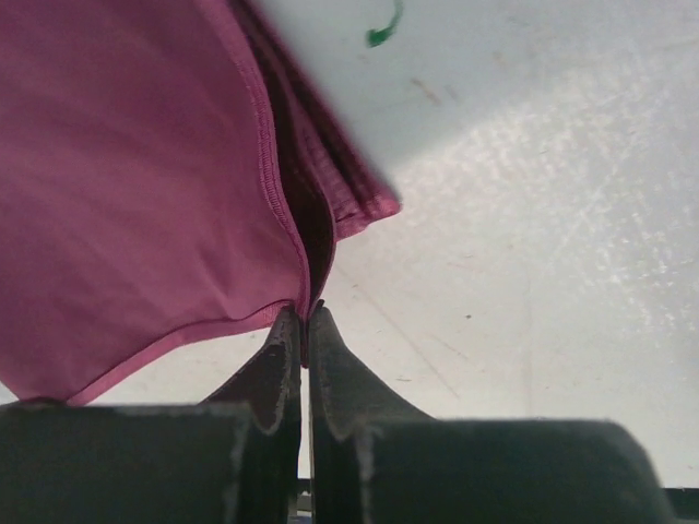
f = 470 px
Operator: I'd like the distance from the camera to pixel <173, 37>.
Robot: 4.9 inches
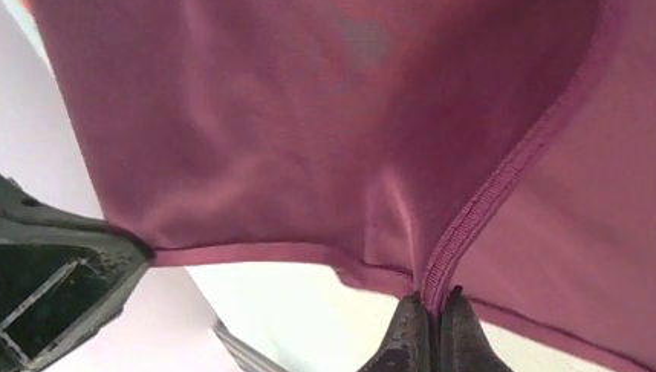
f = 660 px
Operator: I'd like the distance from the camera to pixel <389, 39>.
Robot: 8.2 inches
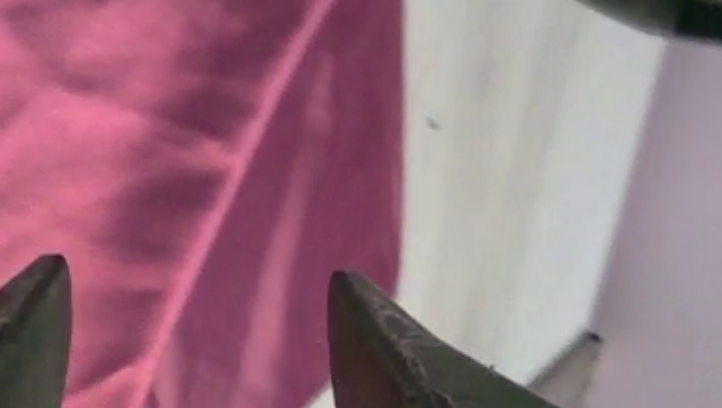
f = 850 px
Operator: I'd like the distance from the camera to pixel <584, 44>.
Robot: 21.3 inches
